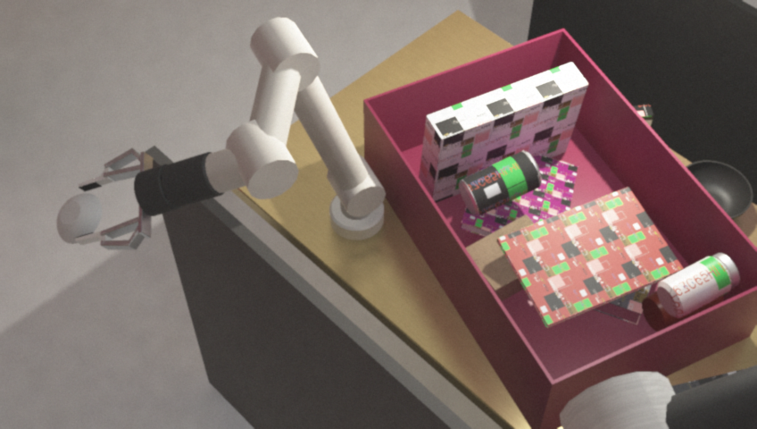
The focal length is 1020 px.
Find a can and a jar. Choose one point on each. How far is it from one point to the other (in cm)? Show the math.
Can: pixel (500, 183), depth ≈ 163.2 cm
Jar: pixel (698, 285), depth ≈ 152.8 cm
Offset across the image ≈ 32.4 cm
Depth offset = 163.2 - 152.8 = 10.4 cm
Distance = √(offset across the image² + depth offset²) = √(32.4² + 10.4²) = 34.0 cm
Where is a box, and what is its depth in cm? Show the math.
Location: (500, 128)
Edges: (420, 163), (582, 101)
Apparent size = √((582 - 420)² + (163 - 101)²) = 173 px
Physical size ≈ 29.7 cm
Depth = focal length × physical size / apparent size = 1020 × 29.7 / 173 = 175.1 cm
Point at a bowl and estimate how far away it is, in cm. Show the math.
Location: (79, 216)
Edges: (58, 230), (100, 203)
Apparent size = √((100 - 58)² + (230 - 203)²) = 50 px
Physical size ≈ 7.0 cm
Depth = focal length × physical size / apparent size = 1020 × 7.0 / 50 = 142.8 cm
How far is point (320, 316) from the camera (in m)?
1.512
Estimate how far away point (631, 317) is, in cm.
164.7
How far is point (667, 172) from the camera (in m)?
1.684
